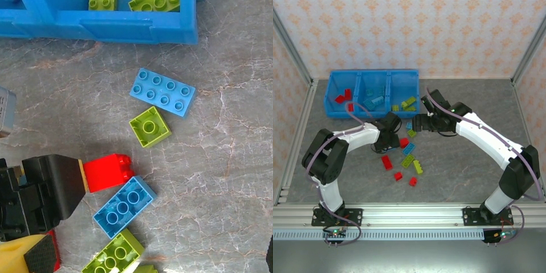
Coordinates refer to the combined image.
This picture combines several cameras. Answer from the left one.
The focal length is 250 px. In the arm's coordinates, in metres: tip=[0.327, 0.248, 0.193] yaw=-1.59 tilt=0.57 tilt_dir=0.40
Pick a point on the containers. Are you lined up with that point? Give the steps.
Containers: at (113, 29)
Where the gripper would land: (202, 195)
Error right in the picture ≈ -0.080 m
Error up in the picture ≈ 0.164 m
Picture right, in the arm's axes = (cos(yaw), sin(yaw)) = (cos(-1.59), sin(-1.59)) = (-0.019, -1.000)
Picture up, in the arm's axes = (-sin(yaw), cos(yaw)) = (1.000, -0.019)
Move = error right * picture right + error up * picture up = -0.080 * (-0.019, -1.000) + 0.164 * (1.000, -0.019) = (0.166, 0.077) m
Goal = tip + move = (0.327, 0.248) + (0.166, 0.077) = (0.493, 0.325) m
Length of the move = sqrt(0.166^2 + 0.077^2) = 0.183 m
Lined up (within 0.02 m)? 0.183 >= 0.02, so no
